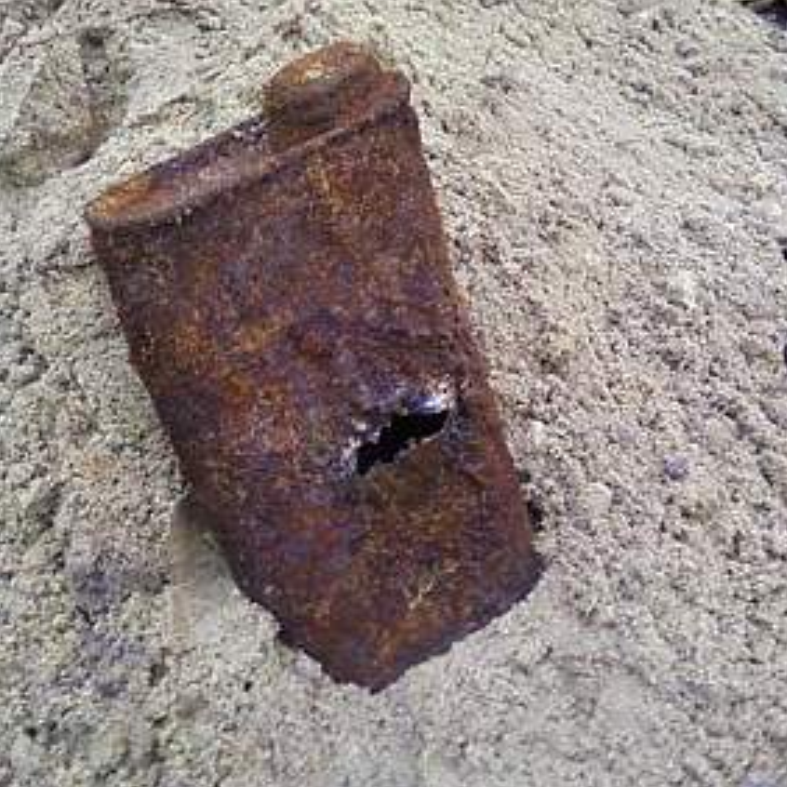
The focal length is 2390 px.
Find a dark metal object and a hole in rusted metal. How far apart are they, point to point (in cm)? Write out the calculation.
Dark metal object: pixel (322, 369), depth ~ 60.6 cm
Hole in rusted metal: pixel (403, 433), depth ~ 62.1 cm
Gap across the image ~ 2.7 cm
Depth gap = 62.1 - 60.6 = 1.5 cm
Straight-line distance = sqrt(gap across the image**2 + depth gap**2) = sqrt(2.7**2 + 1.5**2) = 3.1 cm
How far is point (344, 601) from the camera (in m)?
0.626
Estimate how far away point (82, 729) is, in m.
0.636
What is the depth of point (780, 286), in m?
0.707
